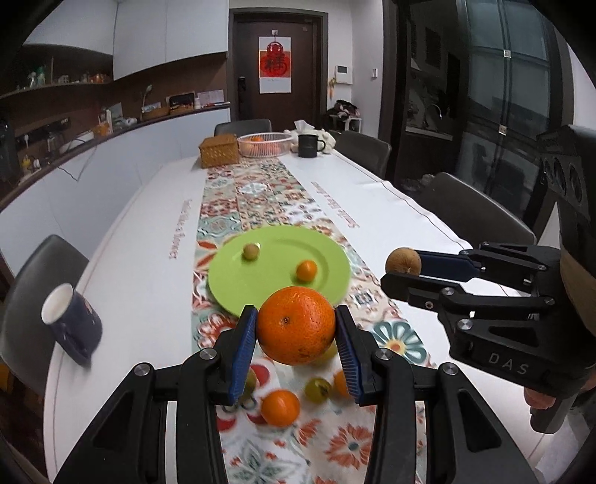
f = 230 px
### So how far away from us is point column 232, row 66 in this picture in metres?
Depth: 1.505 metres.

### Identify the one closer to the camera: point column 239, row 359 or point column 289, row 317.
Point column 239, row 359 is closest.

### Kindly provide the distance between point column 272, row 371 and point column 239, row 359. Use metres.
That's roughly 0.186 metres.

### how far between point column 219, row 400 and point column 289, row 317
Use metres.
Straight line: 0.050 metres.

